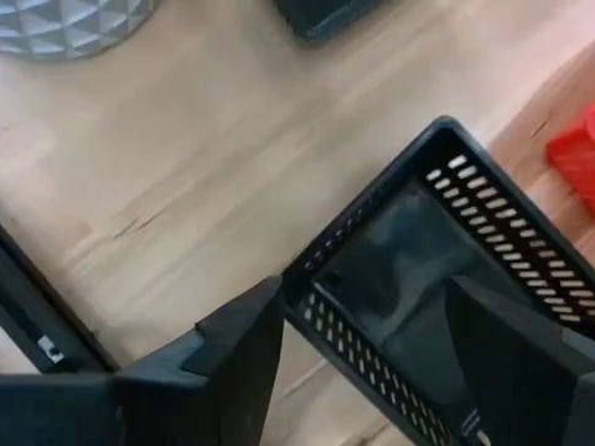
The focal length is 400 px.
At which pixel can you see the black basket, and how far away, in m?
(413, 260), 0.235 m

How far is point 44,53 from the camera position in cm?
22.0

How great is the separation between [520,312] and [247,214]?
18.7cm

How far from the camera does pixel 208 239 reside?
0.811 ft

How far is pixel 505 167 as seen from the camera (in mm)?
247

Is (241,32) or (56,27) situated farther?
(241,32)

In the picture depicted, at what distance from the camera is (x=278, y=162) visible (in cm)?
24.7

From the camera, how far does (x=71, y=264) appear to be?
0.242m

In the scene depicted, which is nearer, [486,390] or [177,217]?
[486,390]

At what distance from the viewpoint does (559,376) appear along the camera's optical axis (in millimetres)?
58

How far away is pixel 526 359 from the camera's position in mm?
67

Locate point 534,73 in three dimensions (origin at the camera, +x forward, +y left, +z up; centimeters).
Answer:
(24.7, -15.4, 9.7)

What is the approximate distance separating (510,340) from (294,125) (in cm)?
19.8

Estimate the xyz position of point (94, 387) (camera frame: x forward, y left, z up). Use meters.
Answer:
(0.035, 0.017, -0.014)

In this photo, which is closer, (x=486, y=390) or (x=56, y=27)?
(x=486, y=390)

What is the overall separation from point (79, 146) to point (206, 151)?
0.073m

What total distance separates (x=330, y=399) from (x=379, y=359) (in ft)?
0.126

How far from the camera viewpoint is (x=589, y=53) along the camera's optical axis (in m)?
0.247
